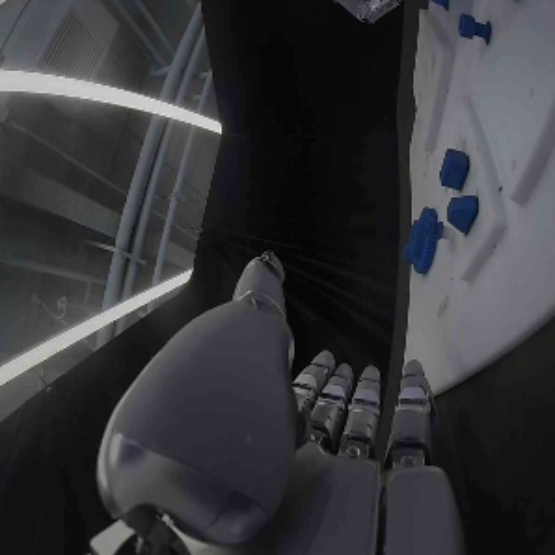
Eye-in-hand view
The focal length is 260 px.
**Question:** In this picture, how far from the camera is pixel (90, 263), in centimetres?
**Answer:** 196.8 cm

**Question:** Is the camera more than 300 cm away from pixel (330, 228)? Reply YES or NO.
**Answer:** NO

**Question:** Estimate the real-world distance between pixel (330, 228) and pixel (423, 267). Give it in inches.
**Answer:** 42.9 in

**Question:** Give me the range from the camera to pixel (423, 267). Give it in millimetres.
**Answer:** 223 mm

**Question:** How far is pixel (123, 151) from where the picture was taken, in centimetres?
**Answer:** 201.0 cm

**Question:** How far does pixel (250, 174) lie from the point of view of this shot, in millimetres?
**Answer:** 1612 mm

